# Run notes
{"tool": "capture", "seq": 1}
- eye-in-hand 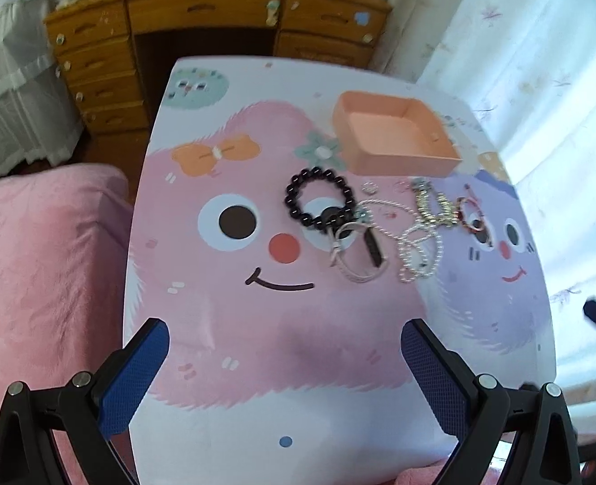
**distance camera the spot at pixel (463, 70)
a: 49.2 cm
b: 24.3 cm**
a

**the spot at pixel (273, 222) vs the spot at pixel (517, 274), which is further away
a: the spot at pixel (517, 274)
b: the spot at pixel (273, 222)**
a

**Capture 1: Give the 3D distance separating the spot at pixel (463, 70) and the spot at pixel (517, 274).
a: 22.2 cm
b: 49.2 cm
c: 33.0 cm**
b

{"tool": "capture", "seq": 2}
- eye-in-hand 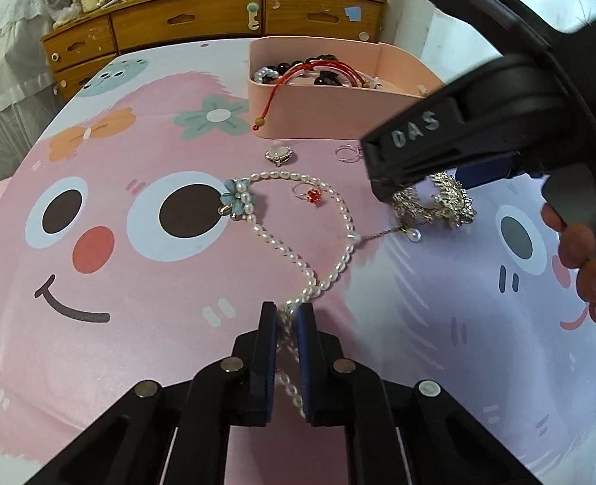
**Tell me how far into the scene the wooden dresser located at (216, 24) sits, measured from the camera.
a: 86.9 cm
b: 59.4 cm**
b

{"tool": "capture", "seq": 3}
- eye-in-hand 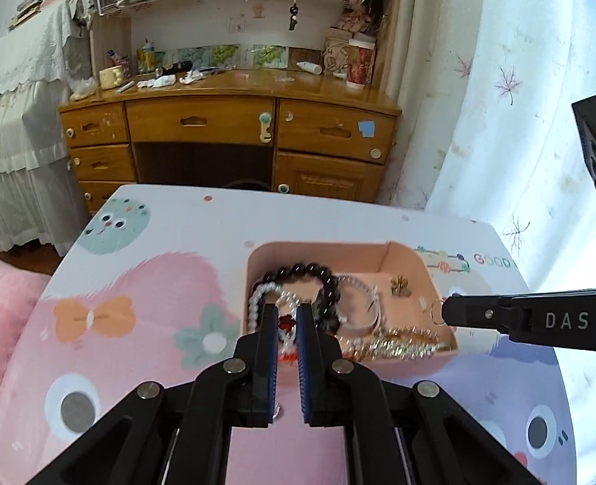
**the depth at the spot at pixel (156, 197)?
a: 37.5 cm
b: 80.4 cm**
a

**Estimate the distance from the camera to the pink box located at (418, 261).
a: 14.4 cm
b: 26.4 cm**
b

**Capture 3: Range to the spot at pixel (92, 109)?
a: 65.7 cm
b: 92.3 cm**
a

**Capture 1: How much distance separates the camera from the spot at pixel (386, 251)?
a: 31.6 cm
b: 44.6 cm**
a

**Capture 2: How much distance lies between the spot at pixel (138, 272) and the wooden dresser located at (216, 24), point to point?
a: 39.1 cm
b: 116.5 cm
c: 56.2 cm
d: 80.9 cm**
d

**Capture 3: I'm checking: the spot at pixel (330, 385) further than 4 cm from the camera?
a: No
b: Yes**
b

